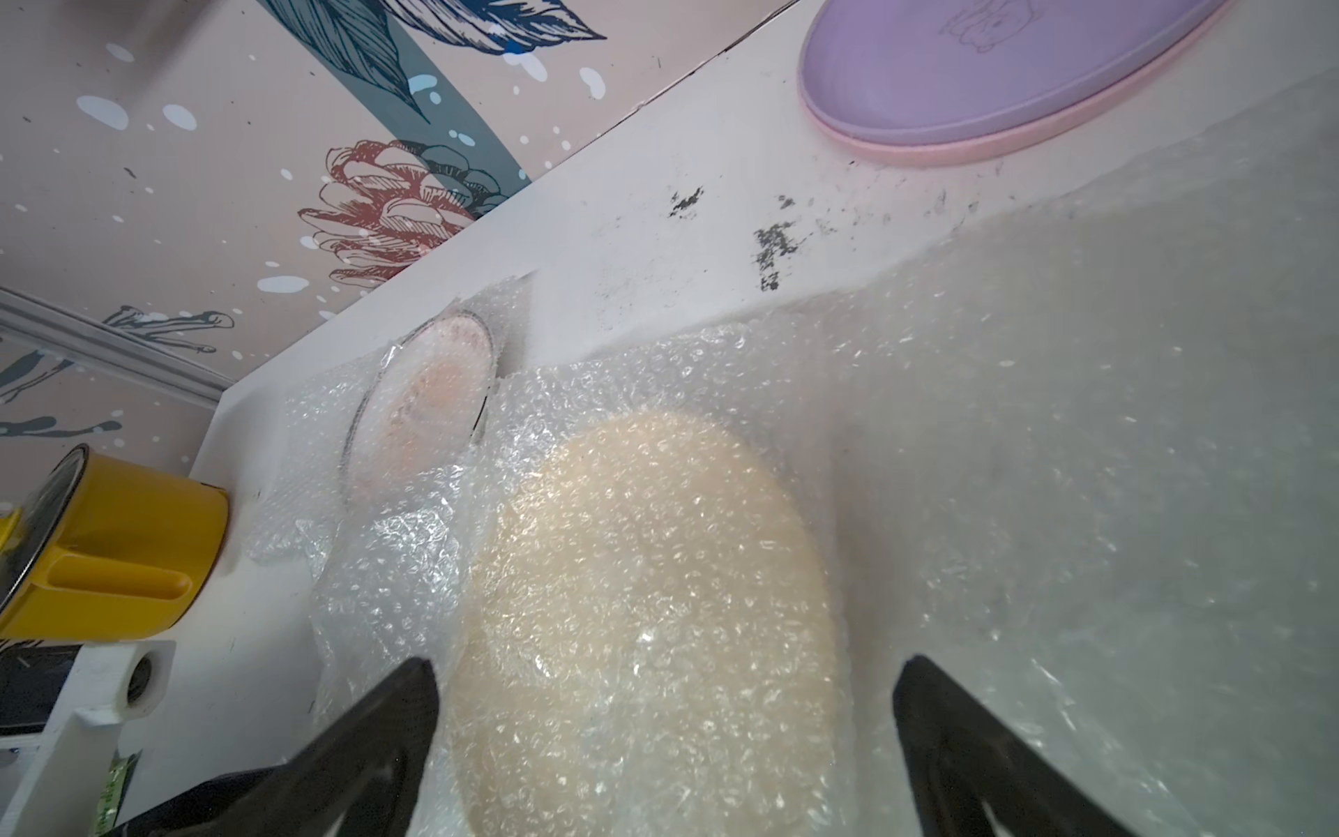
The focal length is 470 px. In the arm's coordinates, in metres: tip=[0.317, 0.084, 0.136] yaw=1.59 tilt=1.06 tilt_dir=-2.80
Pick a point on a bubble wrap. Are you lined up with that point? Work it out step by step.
Bubble wrap: pixel (1085, 416)
Going straight down, the gripper lands at: (821, 691)
Offset right in the picture ≈ 0.114 m
Offset up in the picture ≈ 0.085 m
Picture right, in the arm's axes = (cos(yaw), sin(yaw)) = (cos(1.59), sin(1.59)) = (-0.019, 1.000)
Picture up, in the arm's axes = (-sin(yaw), cos(yaw)) = (-1.000, -0.019)
Move = offset right × picture right + offset up × picture up = 0.114 × (-0.019, 1.000) + 0.085 × (-1.000, -0.019) = (-0.087, 0.112) m
Goal = tip + move = (0.317, 0.084) + (-0.087, 0.112) = (0.230, 0.196) m
Length of the move = √((-0.087)² + 0.112²) = 0.142 m
Lined up (within 0.02 m)? 0.142 ≥ 0.02, so no
